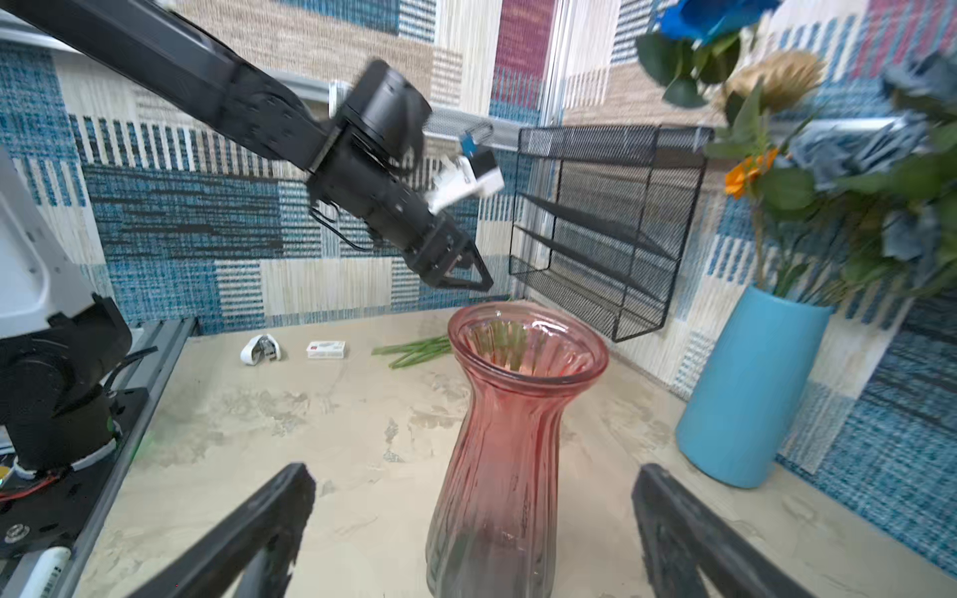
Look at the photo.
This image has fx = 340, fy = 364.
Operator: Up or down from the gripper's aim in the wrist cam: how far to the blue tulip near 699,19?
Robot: Up: 0.142 metres.
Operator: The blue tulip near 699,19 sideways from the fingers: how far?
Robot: Right: 0.160 metres.
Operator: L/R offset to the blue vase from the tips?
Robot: Right: 0.302 metres.
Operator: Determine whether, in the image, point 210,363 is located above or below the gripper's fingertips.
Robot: Above.
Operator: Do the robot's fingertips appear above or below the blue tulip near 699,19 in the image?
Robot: Below.
